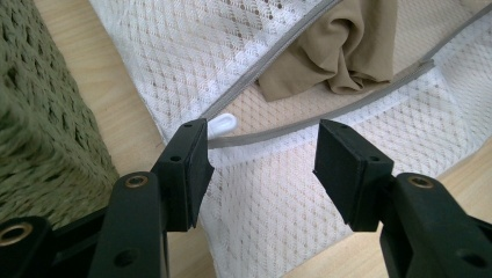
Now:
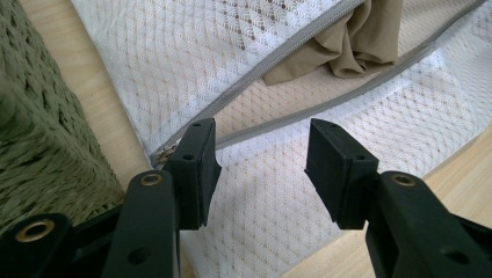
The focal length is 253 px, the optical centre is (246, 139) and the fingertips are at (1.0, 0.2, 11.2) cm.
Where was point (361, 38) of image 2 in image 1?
[356, 59]
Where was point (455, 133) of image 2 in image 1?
[448, 150]
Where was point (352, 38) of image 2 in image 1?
[347, 59]
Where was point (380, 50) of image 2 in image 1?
[375, 70]
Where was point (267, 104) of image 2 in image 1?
[266, 120]
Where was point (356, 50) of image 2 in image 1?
[352, 69]
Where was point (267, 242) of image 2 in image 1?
[277, 246]
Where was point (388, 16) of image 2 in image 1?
[381, 39]
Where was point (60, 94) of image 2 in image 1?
[78, 112]
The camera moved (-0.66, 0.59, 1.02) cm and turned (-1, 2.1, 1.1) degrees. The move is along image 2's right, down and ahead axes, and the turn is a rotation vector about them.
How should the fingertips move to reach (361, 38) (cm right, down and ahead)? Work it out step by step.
In image 1: (356, 59)
Lens distortion: small
Without the rotation = (356, 59) rotated by (1, -2.1, -1.1) degrees = (344, 53)
Shift in x = 344 - 361 = -17 px
Pixels from centre = 344 - 246 = 98 px
Depth = (focal length × move right - pixels from centre × move ahead) / shift = (253 × (-0.66) - 98 × 1.02) / (-17) = (-166.98 - 99.96) / (-17) = -266.94 / (-17) = 15.7 cm
Right of the camera = (x - centre x) × depth / focal length = (361 - 246) × 15.7 / 253 = 7.1 cm
Down from the camera = (y - centre y) × depth / focal length = (38 - 139) × 15.7 / 253 = -6.3 cm
Offset = (right, down, depth) - fingertips = (7.1, -6.3, 15.7) - (1.0, 0.2, 11.2) = (6.1, -6.5, 4.5) cm
Between the fingers? no
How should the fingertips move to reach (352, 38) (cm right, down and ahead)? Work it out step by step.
In image 1: (347, 59)
Lens distortion: small
Without the rotation = (347, 59) rotated by (1, -2.1, -1.1) degrees = (335, 53)
Shift in x = 335 - 352 = -17 px
Pixels from centre = 335 - 246 = 89 px
Depth = (focal length × move right - pixels from centre × move ahead) / shift = (253 × (-0.66) - 89 × 1.02) / (-17) = (-166.98 - 90.78) / (-17) = -257.76 / (-17) = 15.2 cm
Right of the camera = (x - centre x) × depth / focal length = (352 - 246) × 15.2 / 253 = 6.4 cm
Down from the camera = (y - centre y) × depth / focal length = (38 - 139) × 15.2 / 253 = -6.1 cm
Offset = (right, down, depth) - fingertips = (6.4, -6.1, 15.2) - (1.0, 0.2, 11.2) = (5.4, -6.3, 4.0) cm
Between the fingers? no
